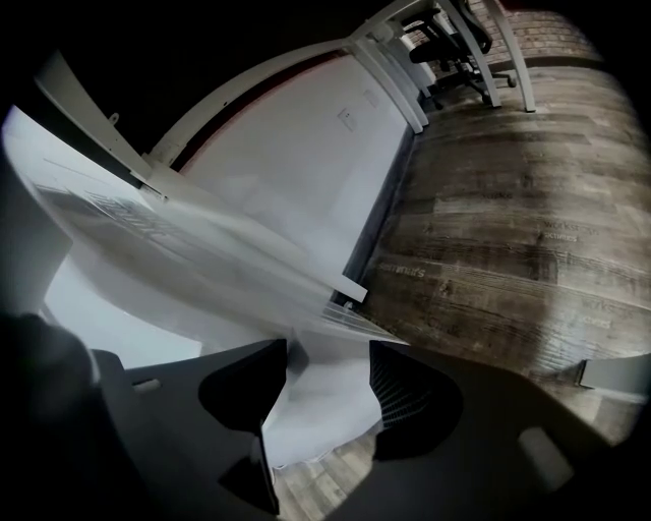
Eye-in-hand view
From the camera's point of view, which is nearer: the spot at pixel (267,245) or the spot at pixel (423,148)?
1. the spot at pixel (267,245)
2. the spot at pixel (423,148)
1.
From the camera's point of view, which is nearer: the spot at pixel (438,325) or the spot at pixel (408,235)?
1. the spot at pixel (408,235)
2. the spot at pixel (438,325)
2.
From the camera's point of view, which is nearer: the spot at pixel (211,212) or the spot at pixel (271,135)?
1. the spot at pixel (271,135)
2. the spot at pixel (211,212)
2.
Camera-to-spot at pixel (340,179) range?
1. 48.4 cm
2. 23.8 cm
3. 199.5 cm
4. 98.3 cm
1.
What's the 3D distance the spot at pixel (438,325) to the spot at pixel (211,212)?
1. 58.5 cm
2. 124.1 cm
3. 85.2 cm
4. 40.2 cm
1.
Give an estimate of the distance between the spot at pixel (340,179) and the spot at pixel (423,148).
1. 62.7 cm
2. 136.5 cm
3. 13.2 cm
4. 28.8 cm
1.
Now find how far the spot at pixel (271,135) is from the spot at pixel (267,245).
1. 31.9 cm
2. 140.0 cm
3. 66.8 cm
1.
